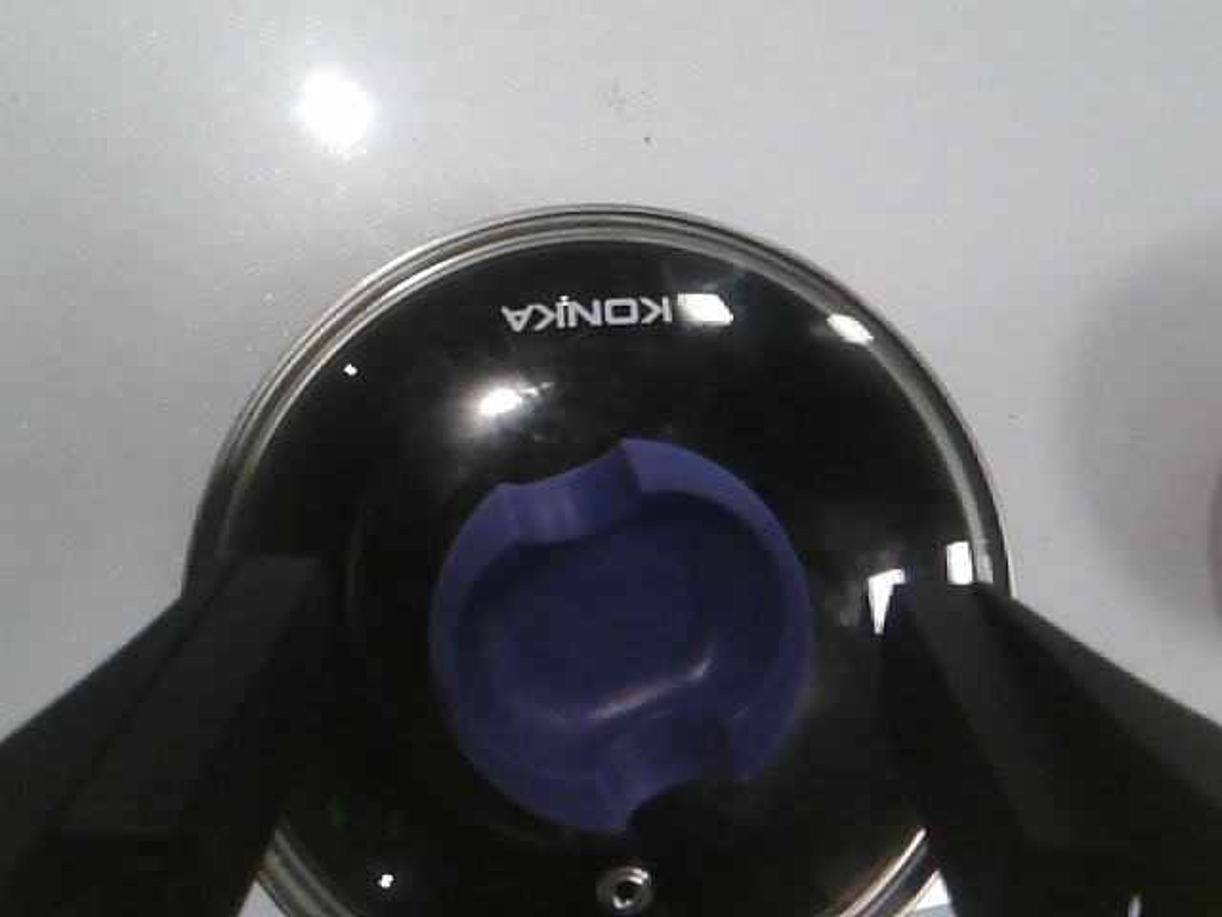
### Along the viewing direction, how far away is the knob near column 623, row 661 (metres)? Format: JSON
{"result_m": 0.146}

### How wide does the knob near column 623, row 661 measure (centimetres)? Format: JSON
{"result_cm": 5.7}

